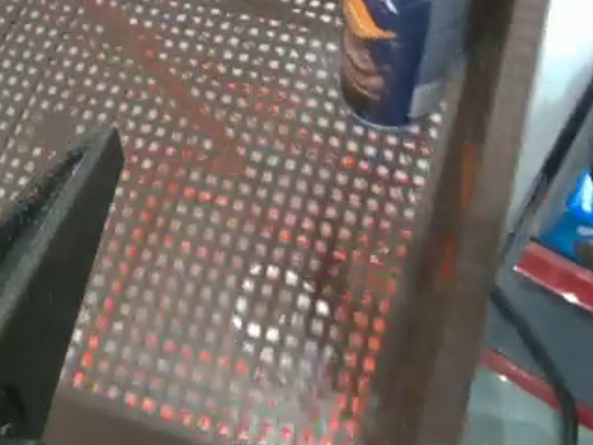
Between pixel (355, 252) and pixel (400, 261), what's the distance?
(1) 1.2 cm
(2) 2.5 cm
2
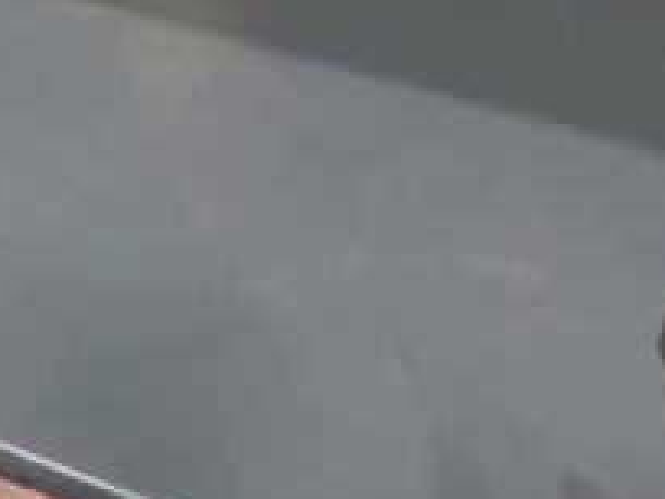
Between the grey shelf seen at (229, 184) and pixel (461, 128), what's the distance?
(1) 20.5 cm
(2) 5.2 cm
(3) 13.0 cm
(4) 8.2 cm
2
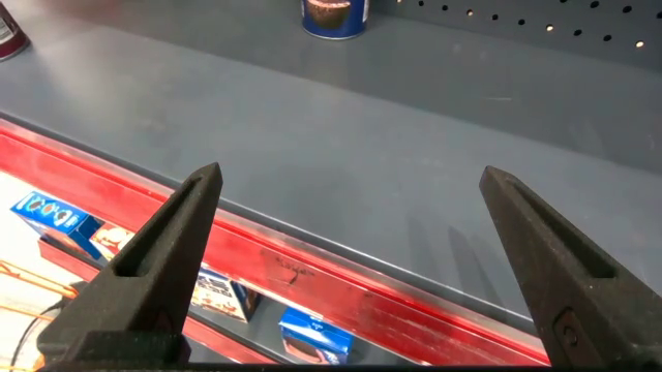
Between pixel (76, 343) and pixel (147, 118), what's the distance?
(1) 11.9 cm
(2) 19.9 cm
2
